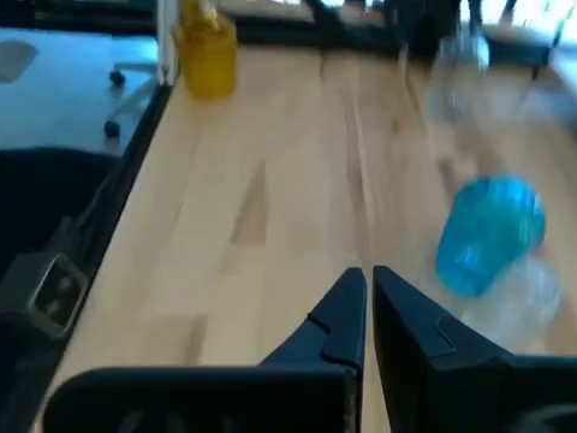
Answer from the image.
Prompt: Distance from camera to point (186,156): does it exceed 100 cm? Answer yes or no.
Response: No.

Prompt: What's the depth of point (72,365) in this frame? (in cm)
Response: 29.0 cm.

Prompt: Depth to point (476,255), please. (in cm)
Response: 28.3 cm.

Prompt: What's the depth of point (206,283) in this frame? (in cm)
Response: 33.1 cm.

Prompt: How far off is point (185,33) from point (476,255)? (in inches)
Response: 15.2 in.

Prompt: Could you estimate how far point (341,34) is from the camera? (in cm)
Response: 56.7 cm.

